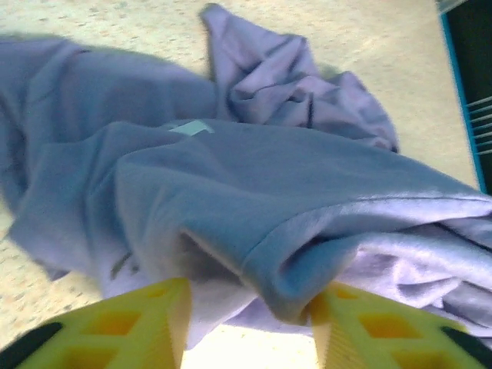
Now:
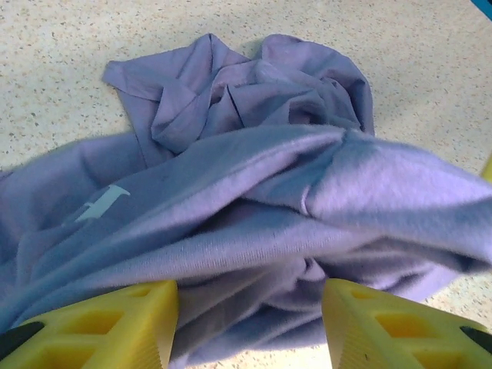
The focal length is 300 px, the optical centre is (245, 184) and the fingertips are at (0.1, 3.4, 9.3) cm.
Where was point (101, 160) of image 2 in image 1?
[185, 93]
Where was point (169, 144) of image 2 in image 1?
[243, 113]
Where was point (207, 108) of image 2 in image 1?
[282, 100]
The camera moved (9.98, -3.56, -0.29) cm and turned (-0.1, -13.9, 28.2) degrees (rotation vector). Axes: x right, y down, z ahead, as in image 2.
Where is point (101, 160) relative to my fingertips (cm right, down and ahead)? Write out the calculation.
Same point in image 1: (185, 93)
Lens distortion: small
With the camera's turn undone = (185, 93) rotated by (0.1, 13.9, -28.2) degrees = (221, 116)
Parallax in x = 221 − 101 = 120 px
Pixels from centre = 221 − 245 = -24 px
Depth = (focal length × move right − pixels from centre × move ahead) / parallax = (300 × 9.98 − (-24) × (-0.29)) / 120 = (2994 − 6.96) / 120 = 2987.04 / 120 = 24.9 cm
Right of the camera ≈ -12.1 cm
Down from the camera ≈ -2.0 cm
Offset = (right, down, depth) − fingertips = (-12.1, -2.0, 24.9) − (0.1, 3.4, 9.3) = (-12.2, -5.4, 15.6) cm
Between the fingers? no
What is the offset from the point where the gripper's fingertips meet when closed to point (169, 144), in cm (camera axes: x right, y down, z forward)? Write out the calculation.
Same point in image 1: (243, 113)
Lens distortion: small
With the camera's turn undone = (243, 113) rotated by (0.1, 13.9, -28.2) degrees = (280, 103)
Parallax in x = 280 − 169 = 111 px
Pixels from centre = 280 − 245 = 35 px
Depth = (focal length × move right − pixels from centre × move ahead) / parallax = (300 × 9.98 − 35 × (-0.29)) / 111 = (2994 − (-10.15)) / 111 = 3004.15 / 111 = 27.1 cm
Right of the camera = (x − centre x) × depth / focal length = (169 − 245) × 27.1 / 300 = -6.9 cm
Down from the camera = (y − centre y) × depth / focal length = (144 − 184) × 27.1 / 300 = -3.6 cm
Offset = (right, down, depth) − fingertips = (-6.9, -3.6, 27.1) − (0.1, 3.4, 9.3) = (-7.0, -7.0, 17.8) cm
Between the fingers? no
